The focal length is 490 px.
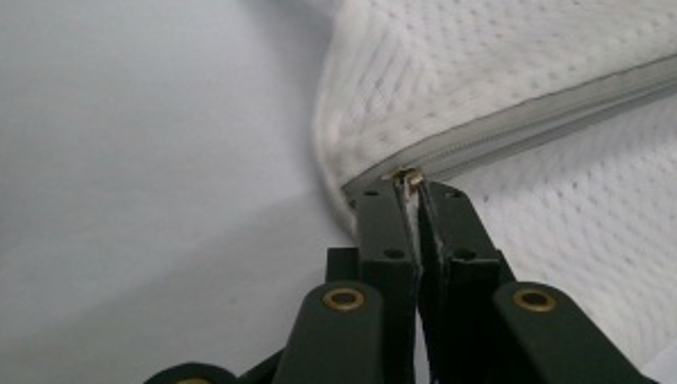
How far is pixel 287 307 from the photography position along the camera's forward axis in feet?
0.46

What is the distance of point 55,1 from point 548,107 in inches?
5.84

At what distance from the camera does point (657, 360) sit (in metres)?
0.14

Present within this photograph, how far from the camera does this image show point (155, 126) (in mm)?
148

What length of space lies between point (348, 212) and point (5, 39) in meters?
0.11

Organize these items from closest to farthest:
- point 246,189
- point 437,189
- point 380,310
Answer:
1. point 380,310
2. point 437,189
3. point 246,189

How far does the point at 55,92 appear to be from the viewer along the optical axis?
5.65 inches

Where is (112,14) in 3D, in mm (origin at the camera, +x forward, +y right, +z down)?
(152, -67, -53)

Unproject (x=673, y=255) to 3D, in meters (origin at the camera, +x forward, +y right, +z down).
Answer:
(0.156, 0.110, 0.021)

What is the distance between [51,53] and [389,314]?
126 mm

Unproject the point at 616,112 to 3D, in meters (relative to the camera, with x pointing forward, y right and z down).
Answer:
(0.167, 0.096, -0.027)

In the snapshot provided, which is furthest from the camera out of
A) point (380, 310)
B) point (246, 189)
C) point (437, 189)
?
point (246, 189)

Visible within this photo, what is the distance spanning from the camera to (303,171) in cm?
15.3

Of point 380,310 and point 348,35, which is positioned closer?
point 380,310

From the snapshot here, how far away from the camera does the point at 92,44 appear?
0.15m

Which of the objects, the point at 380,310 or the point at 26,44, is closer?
the point at 380,310

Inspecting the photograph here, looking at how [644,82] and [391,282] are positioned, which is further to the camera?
[644,82]

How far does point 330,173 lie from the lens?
137mm

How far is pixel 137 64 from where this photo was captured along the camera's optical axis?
0.15 m

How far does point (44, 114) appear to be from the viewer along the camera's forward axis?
14.2cm

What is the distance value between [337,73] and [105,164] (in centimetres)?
7.0

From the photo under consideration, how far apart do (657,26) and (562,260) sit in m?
0.09

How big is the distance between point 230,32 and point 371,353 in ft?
0.42
